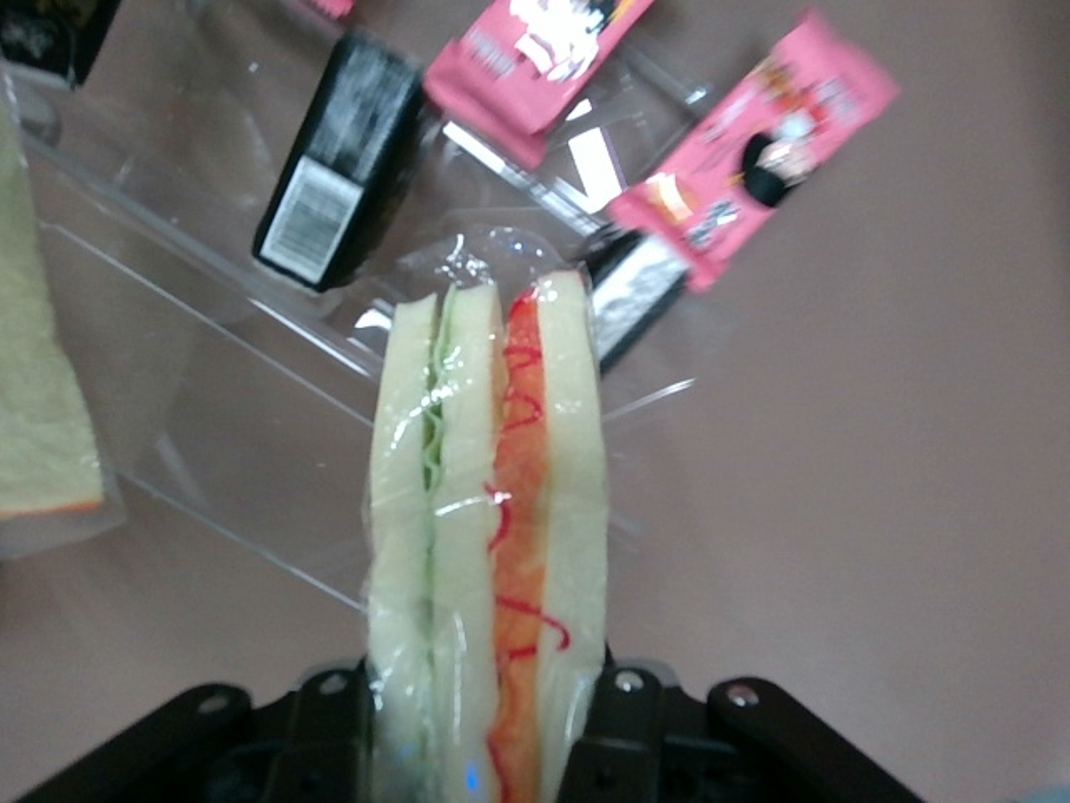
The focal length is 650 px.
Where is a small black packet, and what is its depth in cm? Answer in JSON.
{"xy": [355, 154], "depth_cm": 18.9}
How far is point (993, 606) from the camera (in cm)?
39.8
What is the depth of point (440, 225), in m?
0.330
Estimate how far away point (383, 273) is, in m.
0.335
